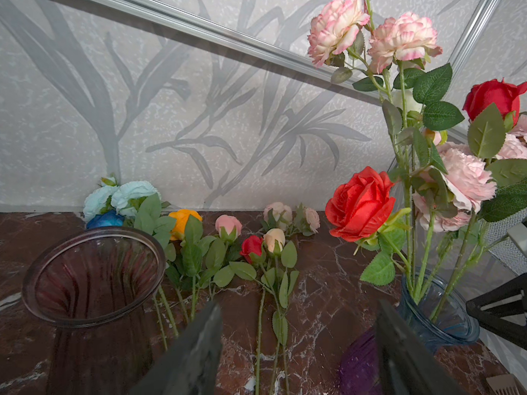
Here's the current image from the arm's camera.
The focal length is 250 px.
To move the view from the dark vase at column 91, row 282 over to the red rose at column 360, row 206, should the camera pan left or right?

right

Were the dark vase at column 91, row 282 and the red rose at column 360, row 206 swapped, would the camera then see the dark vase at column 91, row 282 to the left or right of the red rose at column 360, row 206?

right

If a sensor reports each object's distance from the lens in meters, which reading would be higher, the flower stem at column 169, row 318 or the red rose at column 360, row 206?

the flower stem

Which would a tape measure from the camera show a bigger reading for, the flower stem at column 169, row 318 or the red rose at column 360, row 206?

the flower stem

